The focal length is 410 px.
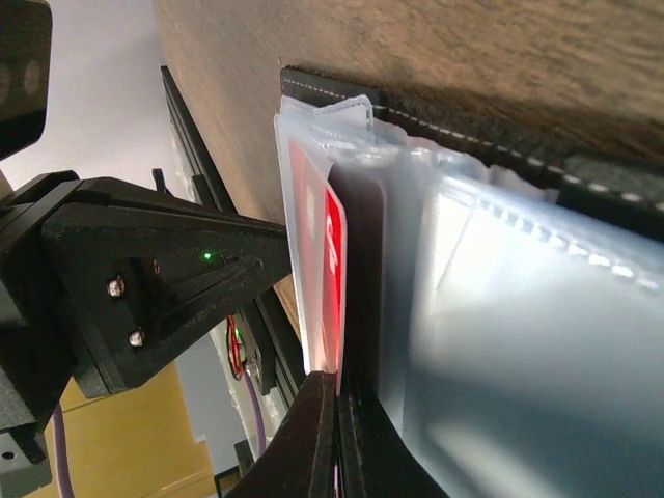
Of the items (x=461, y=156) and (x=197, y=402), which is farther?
(x=197, y=402)

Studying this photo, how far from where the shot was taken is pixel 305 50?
0.361 feet

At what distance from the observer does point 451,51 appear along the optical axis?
0.206 feet

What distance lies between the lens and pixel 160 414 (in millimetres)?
3190

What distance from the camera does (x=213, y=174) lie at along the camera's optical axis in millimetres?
320

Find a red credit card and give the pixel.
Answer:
(332, 272)

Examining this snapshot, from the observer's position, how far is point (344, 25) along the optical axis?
0.291ft

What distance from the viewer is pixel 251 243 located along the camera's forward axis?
0.144m

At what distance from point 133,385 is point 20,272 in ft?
0.190

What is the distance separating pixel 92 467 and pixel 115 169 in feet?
10.757

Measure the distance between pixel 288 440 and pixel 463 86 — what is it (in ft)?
0.200

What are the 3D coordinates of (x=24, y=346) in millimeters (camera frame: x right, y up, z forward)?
(-85, -27, 111)

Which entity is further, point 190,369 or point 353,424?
point 190,369

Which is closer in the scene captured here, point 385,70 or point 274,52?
point 385,70

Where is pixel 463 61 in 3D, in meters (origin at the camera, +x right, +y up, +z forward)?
(0.020, 0.028, 0.061)

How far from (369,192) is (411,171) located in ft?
0.040

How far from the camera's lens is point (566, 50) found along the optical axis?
0.153ft

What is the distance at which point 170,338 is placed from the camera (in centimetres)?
14.5
